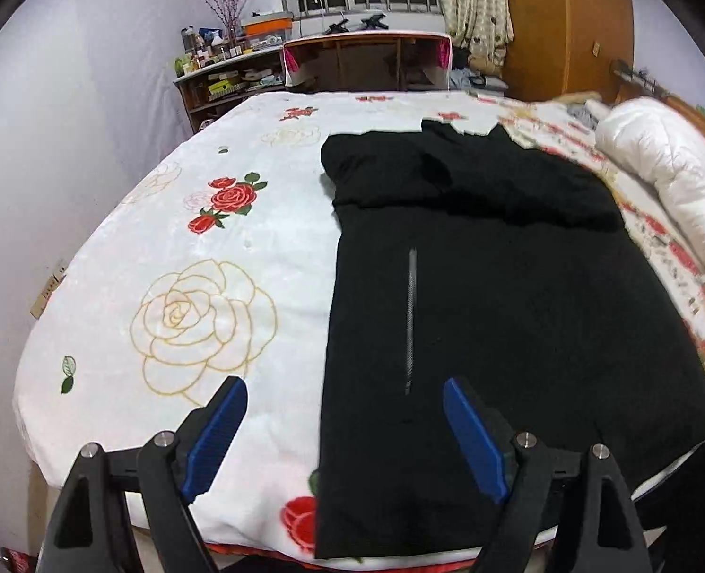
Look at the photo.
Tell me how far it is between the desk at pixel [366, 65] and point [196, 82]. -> About 108.0 centimeters apart.
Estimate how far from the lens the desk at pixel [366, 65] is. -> The depth is 139.9 centimeters.
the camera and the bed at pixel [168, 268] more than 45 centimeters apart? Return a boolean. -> false
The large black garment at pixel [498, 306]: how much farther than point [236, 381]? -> 15.0 centimeters.
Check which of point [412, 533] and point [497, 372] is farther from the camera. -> Point [497, 372] lies farther out.
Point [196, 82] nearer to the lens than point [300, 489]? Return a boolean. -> false
